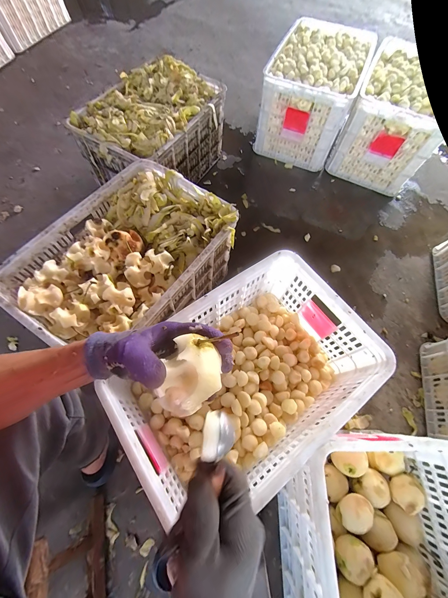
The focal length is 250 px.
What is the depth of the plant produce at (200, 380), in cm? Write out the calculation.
Endpoints: (204, 336), (179, 417)
True size ≈ 8.5 cm
Apparent size = √((204 − 179)² + (417 − 336)²) = 85 px
Depth = focal length × true size / apparent size = 250 × 8.5 / 85 = 25.0 cm
